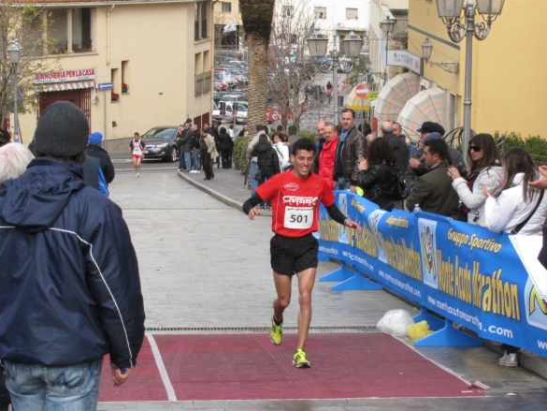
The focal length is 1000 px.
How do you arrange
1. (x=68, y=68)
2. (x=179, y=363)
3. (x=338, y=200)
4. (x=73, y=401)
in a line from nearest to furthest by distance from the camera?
(x=73, y=401) → (x=179, y=363) → (x=338, y=200) → (x=68, y=68)

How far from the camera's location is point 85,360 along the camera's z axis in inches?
158

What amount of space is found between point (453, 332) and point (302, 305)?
1.67 m

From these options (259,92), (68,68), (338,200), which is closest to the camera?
(338,200)

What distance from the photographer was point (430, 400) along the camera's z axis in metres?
7.25

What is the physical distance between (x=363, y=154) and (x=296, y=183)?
3.98 meters

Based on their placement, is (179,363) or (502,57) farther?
(502,57)

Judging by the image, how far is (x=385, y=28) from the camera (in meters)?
30.5

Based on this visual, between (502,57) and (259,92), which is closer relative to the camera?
(502,57)

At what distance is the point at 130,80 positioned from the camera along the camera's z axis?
53.9 m

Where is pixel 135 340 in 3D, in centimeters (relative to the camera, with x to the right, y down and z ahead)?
(-56, 55, 411)

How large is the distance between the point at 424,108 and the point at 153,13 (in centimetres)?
2905

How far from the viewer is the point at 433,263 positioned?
968 centimetres

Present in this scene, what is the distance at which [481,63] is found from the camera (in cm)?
2571

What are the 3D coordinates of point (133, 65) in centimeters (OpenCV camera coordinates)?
(-746, -746, 5398)

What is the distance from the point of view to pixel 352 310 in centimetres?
1126

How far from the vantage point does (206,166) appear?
34.0m

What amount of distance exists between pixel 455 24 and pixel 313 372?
11344 mm

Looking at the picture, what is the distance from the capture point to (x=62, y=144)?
13.8ft

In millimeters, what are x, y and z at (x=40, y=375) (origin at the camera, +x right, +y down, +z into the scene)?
(-921, 674, 3995)

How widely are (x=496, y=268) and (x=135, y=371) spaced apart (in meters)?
3.06

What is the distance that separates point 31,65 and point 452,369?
120ft

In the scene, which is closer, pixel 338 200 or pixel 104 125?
pixel 338 200
